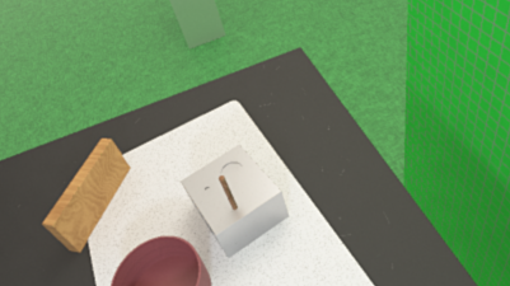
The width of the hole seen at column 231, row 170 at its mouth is 34 mm.
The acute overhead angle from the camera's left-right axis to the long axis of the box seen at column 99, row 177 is 73°.
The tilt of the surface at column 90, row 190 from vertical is 0°.
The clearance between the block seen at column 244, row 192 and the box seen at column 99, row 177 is 156 mm.
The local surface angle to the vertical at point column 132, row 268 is 2°.
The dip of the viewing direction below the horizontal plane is 46°.
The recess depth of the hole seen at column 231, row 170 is 3 mm.
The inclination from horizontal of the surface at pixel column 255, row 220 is 90°.
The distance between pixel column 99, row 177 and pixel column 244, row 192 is 267 mm.
